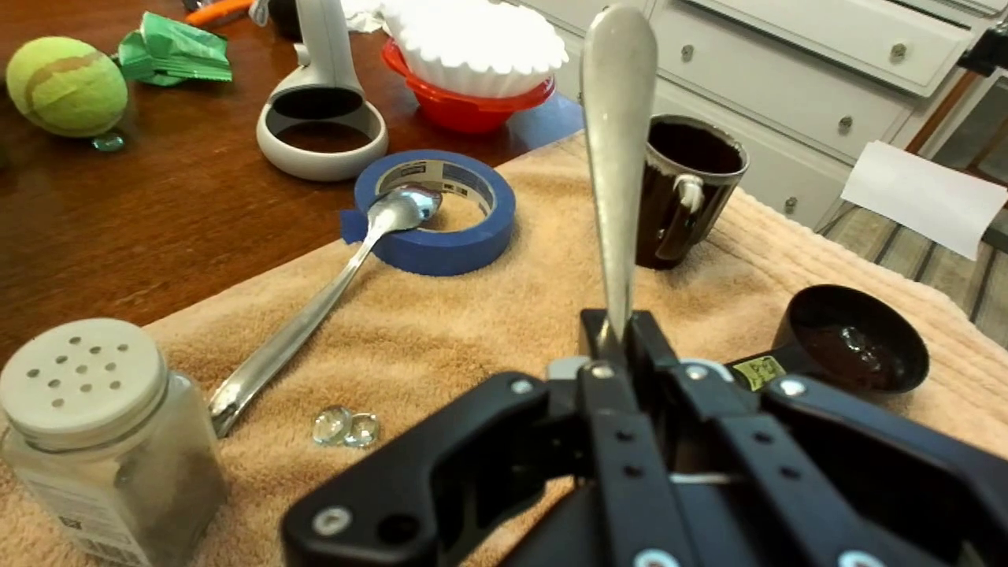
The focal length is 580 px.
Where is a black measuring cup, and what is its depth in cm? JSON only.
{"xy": [848, 343], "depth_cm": 38.2}
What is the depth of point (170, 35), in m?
0.442
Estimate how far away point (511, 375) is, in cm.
12.2
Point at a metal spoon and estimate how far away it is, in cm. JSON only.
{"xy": [404, 207], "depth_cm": 37.1}
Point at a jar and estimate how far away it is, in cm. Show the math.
Position in the image: (110, 439)
Endpoints: (46, 510), (185, 378)
Apparent span = sqrt((185 - 46)^2 + (510 - 378)^2) = 192 px
Real span: about 6.1 cm
Distance from the camera = focal length * real span / apparent span = 580 * 6.1 / 192 = 18.4 cm
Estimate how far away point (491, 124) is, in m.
0.496
